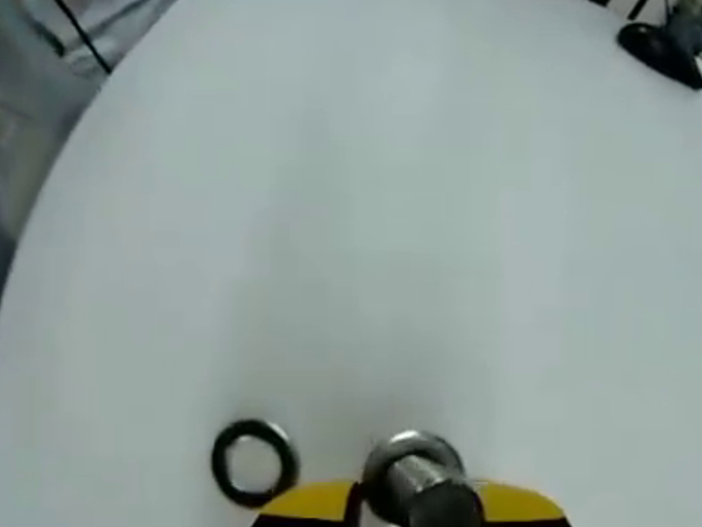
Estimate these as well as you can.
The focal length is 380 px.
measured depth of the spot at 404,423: 133 mm.
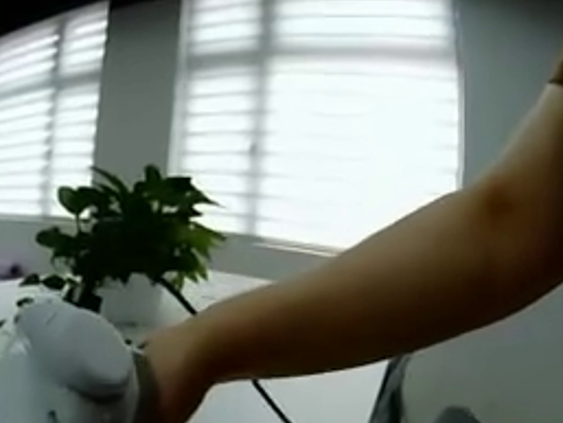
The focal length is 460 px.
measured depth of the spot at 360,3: 2370 mm.
